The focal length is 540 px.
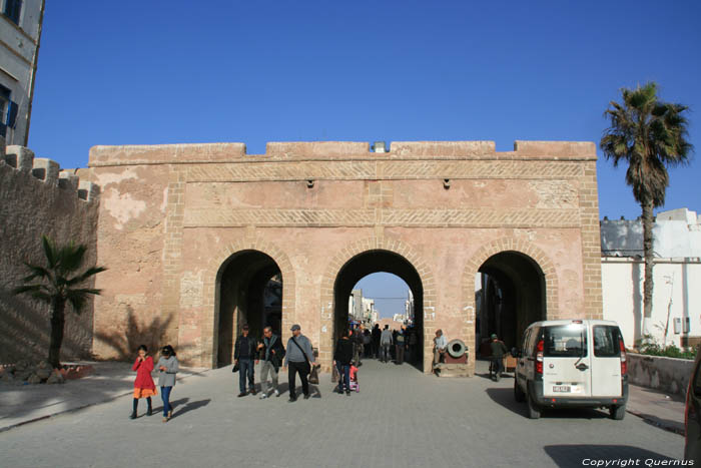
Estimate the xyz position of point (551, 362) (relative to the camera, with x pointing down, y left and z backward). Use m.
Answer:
(2.13, -3.33, -8.98)

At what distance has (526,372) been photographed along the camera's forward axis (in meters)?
9.79

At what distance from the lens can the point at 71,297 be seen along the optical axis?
1241cm

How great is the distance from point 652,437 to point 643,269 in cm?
1404

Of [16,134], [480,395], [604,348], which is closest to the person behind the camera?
[604,348]

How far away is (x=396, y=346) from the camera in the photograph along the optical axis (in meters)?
19.3

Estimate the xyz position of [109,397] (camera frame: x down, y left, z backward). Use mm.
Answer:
(3233, 4771, -10727)

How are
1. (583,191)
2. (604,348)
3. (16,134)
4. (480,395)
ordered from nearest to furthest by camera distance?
(604,348), (480,395), (583,191), (16,134)

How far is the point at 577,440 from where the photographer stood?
7551 mm

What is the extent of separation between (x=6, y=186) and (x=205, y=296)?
5.87 m

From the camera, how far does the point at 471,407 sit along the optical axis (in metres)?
10.4

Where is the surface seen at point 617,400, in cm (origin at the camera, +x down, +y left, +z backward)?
(269, -431, -875)

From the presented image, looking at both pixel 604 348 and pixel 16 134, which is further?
pixel 16 134

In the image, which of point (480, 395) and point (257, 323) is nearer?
point (480, 395)

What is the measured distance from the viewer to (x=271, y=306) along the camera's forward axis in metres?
32.4

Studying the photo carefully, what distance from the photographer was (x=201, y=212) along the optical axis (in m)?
16.6

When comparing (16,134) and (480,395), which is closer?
(480,395)

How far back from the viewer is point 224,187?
54.7 feet

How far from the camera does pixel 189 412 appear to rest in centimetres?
945

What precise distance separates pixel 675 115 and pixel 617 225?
703cm

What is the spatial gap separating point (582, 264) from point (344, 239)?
6903 mm

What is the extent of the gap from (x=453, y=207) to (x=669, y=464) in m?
10.5

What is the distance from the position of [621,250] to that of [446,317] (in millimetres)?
13339
